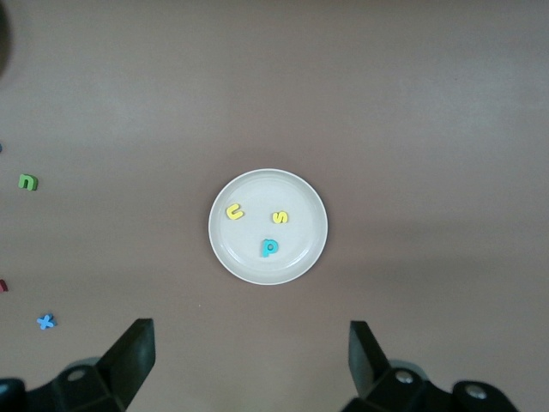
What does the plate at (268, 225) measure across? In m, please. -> Best guess: 0.198 m.
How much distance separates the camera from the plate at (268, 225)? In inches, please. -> Estimated at 22.4 in.
